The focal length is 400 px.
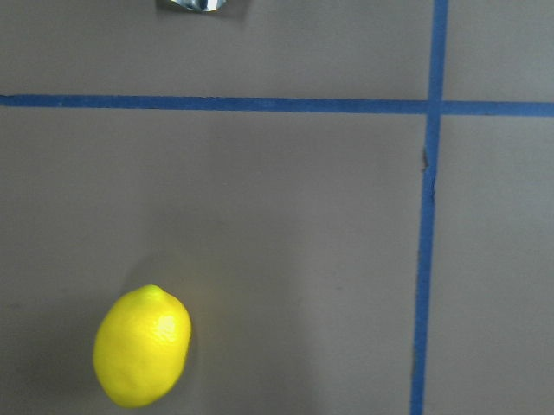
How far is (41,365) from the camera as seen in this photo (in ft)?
1.119

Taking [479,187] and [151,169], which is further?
[151,169]

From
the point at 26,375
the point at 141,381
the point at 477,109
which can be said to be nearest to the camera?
the point at 141,381

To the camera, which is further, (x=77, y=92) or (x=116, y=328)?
(x=77, y=92)

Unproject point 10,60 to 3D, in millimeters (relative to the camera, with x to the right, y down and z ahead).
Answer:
(-216, -117, 321)

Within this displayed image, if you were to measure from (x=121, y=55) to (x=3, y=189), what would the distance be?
0.492 ft

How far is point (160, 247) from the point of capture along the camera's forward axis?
1.056 feet

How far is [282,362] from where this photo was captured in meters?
0.319

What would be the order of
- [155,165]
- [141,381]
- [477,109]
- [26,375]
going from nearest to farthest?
[141,381] → [477,109] → [155,165] → [26,375]

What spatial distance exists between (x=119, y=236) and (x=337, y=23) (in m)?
0.236

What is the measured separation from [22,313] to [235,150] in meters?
0.231

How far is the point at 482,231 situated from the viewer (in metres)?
0.296

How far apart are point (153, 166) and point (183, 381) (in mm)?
178

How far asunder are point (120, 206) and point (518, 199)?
0.304 m

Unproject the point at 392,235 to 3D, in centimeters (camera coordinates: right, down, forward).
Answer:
(8.7, 2.2, 30.3)

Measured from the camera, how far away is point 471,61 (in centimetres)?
28.8

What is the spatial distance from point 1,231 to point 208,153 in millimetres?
190

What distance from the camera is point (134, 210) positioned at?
0.321 meters

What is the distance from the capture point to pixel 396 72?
0.961 feet

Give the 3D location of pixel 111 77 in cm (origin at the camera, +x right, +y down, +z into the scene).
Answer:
(-13.1, -10.1, 31.4)

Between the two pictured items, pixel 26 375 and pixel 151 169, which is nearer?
pixel 151 169

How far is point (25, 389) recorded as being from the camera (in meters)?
0.344

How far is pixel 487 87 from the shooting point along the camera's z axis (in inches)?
11.33
